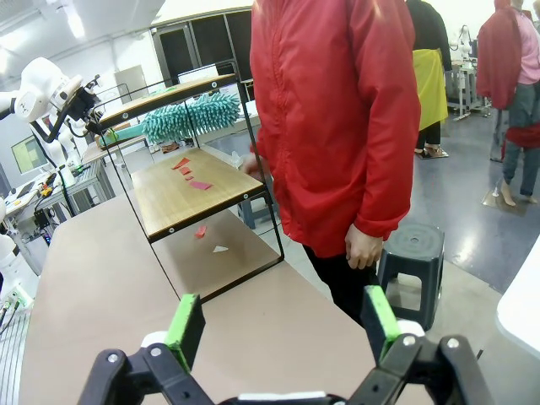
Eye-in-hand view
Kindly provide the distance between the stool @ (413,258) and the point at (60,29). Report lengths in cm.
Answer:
498.2 cm
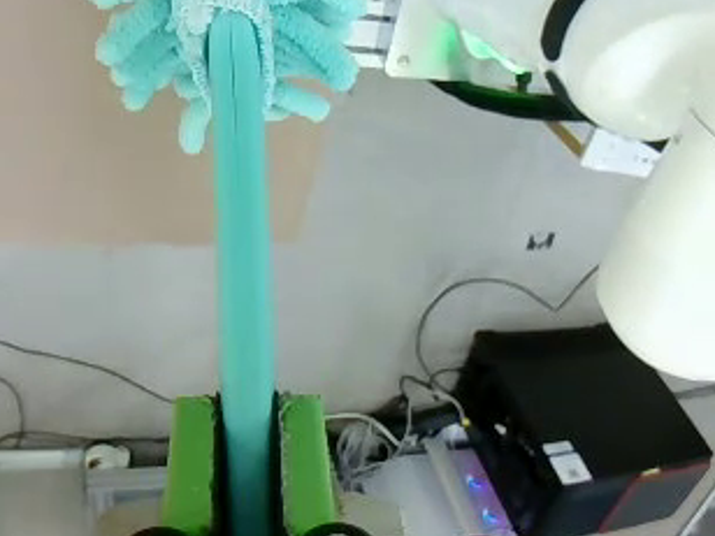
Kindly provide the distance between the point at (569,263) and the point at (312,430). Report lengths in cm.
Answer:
197.9 cm
